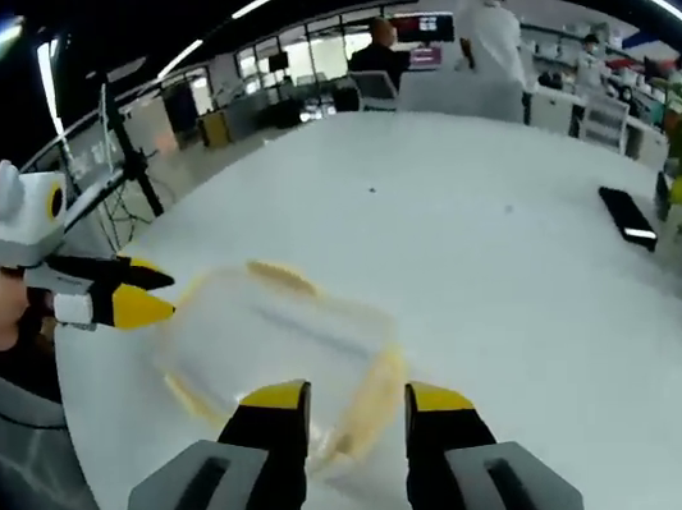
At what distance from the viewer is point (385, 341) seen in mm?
216

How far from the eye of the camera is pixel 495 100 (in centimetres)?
67.1

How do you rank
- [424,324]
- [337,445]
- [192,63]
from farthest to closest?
[192,63], [424,324], [337,445]

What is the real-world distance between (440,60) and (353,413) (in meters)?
3.262

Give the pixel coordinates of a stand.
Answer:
(124, 146)

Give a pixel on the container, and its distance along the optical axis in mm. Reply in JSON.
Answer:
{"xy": [271, 331], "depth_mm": 246}

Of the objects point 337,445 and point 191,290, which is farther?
point 191,290

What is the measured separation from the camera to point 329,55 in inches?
178.60

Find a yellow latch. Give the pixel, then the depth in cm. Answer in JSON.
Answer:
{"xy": [374, 395], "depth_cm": 17.8}

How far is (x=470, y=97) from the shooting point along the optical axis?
719mm

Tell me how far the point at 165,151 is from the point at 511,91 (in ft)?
19.776

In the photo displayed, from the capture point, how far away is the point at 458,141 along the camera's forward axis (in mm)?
550

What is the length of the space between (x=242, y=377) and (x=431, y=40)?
10.814ft

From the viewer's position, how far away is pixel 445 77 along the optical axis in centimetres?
73.5

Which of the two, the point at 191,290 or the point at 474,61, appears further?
the point at 474,61

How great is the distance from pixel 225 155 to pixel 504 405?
4.598 m

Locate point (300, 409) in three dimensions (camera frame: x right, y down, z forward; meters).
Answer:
(-0.014, 0.051, 0.079)

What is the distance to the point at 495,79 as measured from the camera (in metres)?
0.639

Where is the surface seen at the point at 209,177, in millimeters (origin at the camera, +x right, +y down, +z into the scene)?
(-1793, -1069, 3275)

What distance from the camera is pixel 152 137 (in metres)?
4.260
